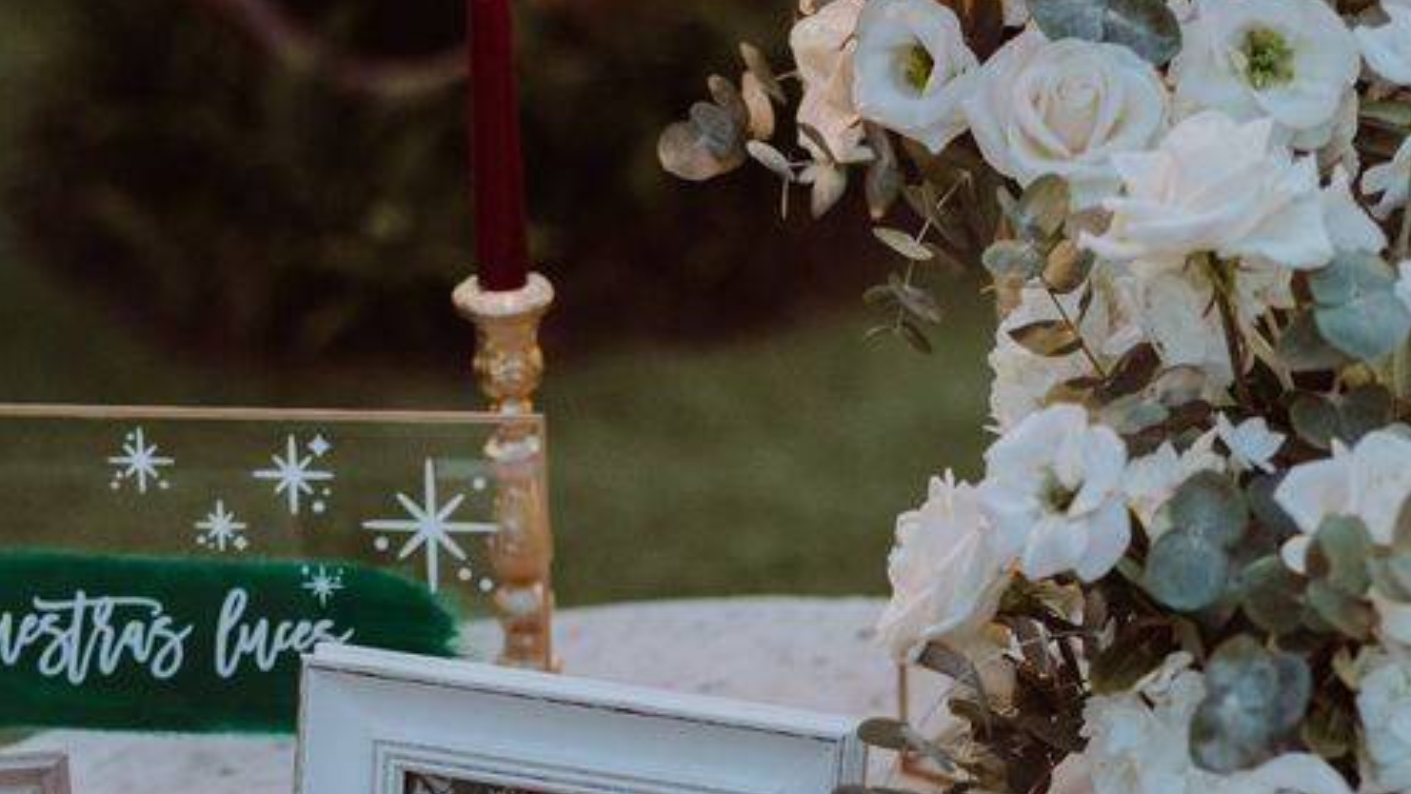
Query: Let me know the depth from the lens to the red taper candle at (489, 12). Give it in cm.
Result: 142.9
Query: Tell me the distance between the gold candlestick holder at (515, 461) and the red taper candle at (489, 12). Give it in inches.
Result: 7.4
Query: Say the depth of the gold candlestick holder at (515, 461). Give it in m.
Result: 1.449
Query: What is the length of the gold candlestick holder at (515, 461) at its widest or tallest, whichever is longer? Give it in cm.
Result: 15.9
